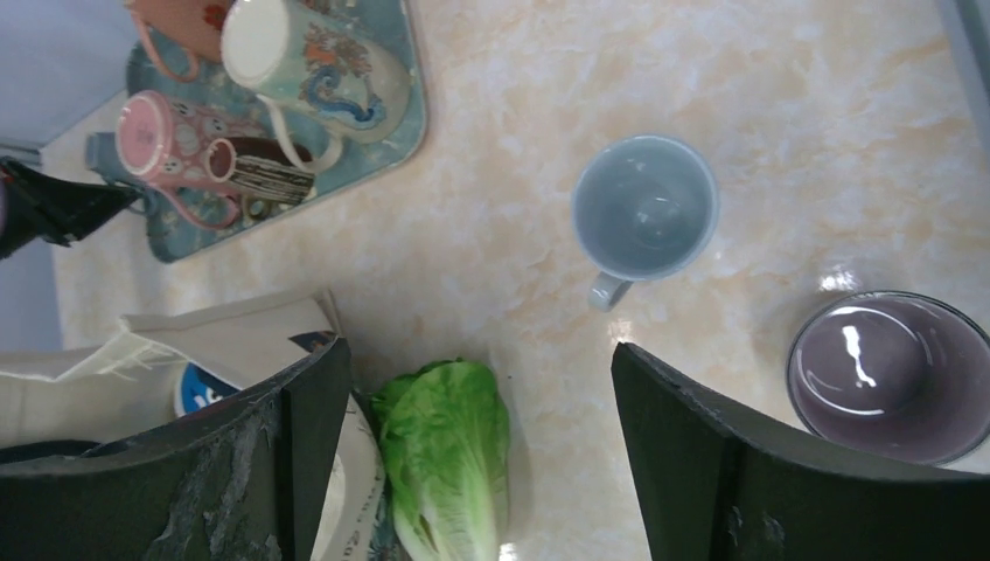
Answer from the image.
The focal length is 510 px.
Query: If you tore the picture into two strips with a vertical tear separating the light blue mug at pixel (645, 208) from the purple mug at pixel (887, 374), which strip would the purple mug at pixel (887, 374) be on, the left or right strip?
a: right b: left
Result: a
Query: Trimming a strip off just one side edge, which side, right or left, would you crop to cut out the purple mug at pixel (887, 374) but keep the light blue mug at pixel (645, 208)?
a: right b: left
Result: a
